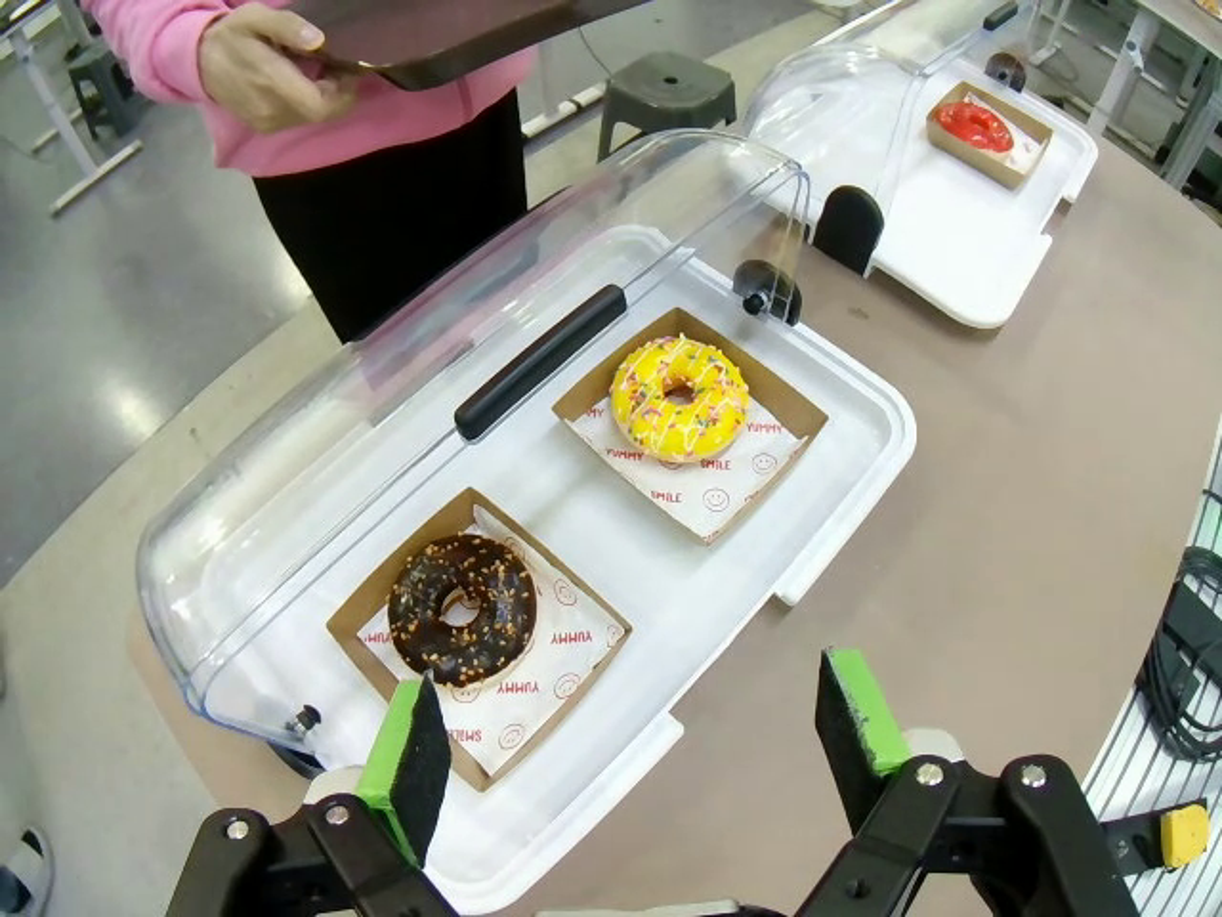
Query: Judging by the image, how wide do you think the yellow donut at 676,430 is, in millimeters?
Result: approximately 92 millimetres
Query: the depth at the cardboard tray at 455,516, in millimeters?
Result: approximately 438 millimetres
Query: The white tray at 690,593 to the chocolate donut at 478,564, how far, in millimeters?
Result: approximately 134 millimetres
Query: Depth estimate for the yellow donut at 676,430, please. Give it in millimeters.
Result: approximately 448 millimetres
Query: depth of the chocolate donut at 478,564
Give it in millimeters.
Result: approximately 406 millimetres
